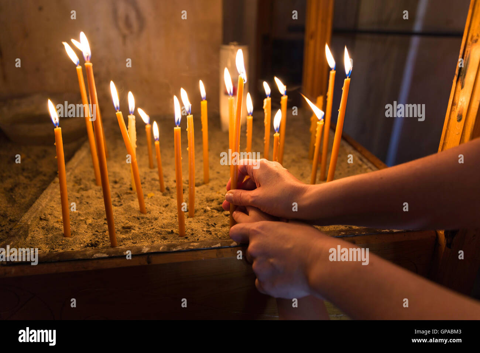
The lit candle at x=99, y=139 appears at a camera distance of 46 centimetres.
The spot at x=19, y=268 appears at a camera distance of 46 centimetres.
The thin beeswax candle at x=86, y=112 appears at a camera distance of 58 centimetres.
